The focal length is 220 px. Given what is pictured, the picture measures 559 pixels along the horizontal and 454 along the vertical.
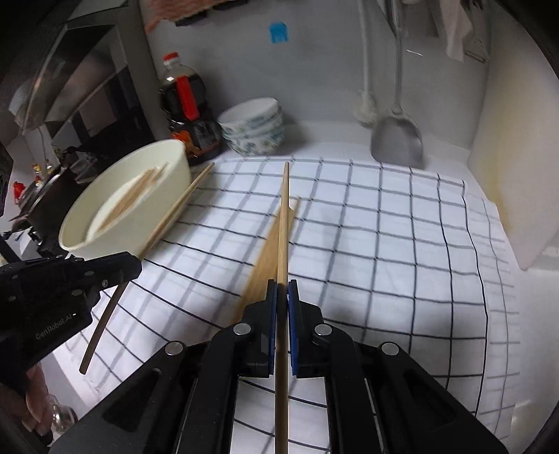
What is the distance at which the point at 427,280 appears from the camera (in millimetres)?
184

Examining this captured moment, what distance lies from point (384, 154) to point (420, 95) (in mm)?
163

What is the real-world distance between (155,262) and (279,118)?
30.6 centimetres

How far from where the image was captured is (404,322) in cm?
16.5

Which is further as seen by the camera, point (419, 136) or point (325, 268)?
point (419, 136)

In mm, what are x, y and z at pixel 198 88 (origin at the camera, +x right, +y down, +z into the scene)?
(-164, -297, 326)

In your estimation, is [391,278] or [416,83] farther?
[416,83]

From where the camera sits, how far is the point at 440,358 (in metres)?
0.132

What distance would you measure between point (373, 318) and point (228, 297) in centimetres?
14.4

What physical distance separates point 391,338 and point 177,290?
9.01 inches

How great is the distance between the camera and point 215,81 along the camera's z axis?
361mm

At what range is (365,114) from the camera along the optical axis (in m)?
0.328

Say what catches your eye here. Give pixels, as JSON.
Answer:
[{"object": "dark rack", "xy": [87, 80]}]

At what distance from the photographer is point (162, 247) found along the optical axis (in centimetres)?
27.1

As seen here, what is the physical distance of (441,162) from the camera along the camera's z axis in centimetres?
32.8

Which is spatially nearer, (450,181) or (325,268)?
(325,268)

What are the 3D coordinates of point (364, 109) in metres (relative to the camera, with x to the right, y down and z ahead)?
(0.154, -0.235, 0.322)

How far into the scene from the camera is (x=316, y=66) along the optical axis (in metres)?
0.296
